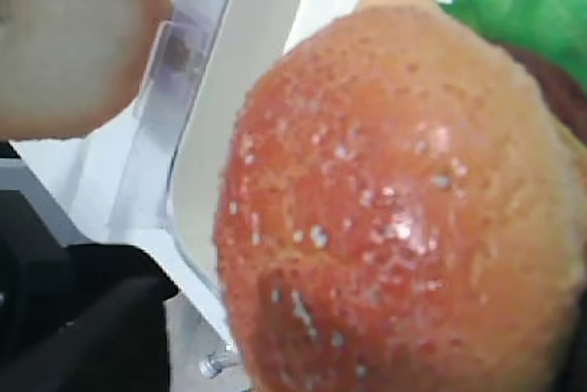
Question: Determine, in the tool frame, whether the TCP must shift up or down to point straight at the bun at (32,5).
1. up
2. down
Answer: 1

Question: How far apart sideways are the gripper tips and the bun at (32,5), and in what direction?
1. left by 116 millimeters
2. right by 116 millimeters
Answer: 1

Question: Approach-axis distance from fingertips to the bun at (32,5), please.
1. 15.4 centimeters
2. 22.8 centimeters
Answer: 1

